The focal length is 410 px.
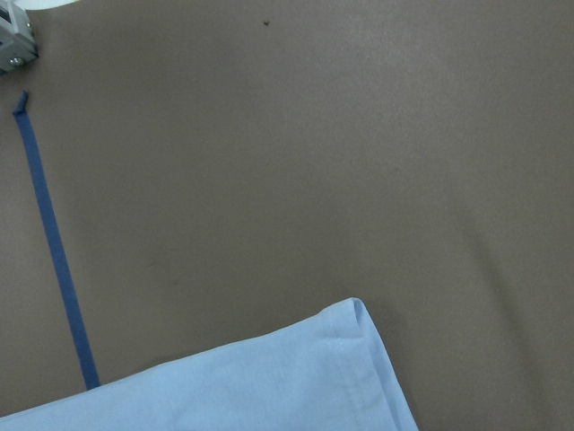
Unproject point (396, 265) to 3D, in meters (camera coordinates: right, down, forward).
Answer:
(0.062, 0.029, 0.238)

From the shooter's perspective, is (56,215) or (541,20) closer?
(541,20)

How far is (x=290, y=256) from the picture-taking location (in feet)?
0.823

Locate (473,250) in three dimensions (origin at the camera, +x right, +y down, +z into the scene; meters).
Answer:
(0.104, 0.020, 0.231)

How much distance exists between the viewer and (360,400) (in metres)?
0.229

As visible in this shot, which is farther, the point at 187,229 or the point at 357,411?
the point at 187,229

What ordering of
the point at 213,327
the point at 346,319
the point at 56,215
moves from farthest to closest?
the point at 56,215 > the point at 213,327 > the point at 346,319

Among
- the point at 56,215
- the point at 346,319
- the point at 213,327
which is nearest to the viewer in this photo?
the point at 346,319

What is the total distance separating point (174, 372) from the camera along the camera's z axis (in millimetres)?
251

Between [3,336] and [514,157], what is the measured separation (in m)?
0.344

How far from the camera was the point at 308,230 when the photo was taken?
250 millimetres

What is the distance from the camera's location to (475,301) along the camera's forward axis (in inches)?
8.96

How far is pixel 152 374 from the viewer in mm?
253

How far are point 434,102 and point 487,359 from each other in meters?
0.147

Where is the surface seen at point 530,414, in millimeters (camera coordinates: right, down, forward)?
(126, 104, 214)

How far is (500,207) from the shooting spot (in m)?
0.231

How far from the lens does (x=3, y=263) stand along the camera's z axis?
0.941ft

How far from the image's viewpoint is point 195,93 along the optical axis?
0.904 ft

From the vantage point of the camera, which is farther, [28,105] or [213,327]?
[28,105]

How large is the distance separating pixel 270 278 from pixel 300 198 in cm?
5.2

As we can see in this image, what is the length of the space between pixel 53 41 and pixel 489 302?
0.337 metres

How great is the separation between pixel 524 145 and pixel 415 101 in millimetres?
65

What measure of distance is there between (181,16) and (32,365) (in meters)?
0.255
